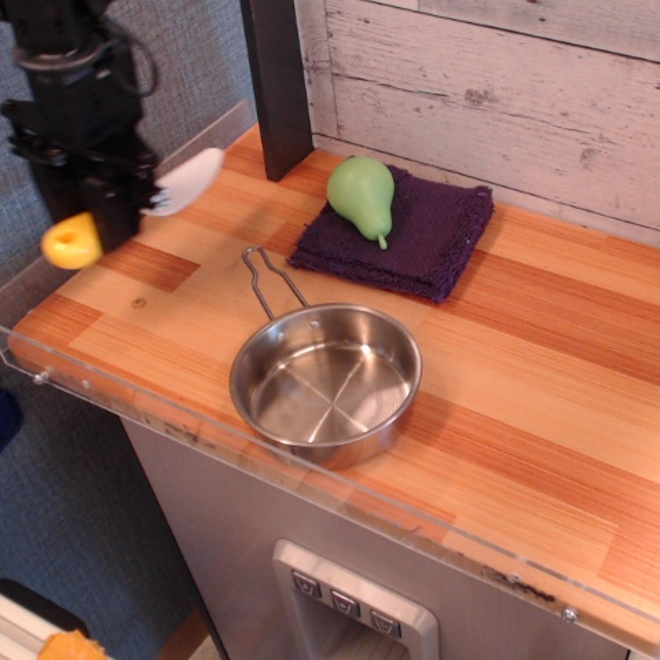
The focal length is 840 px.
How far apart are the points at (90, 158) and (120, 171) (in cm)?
2.8
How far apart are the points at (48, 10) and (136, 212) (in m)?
0.117
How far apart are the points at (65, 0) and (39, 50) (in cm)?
2.9
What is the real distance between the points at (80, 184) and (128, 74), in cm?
7.4
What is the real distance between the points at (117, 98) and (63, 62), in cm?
4.2
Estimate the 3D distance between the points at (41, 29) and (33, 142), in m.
0.086
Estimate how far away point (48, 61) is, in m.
0.388
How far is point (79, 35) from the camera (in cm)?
39.0
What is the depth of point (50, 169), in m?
0.442
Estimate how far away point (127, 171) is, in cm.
43.4
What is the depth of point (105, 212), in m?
0.437
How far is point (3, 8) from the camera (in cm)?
38.5
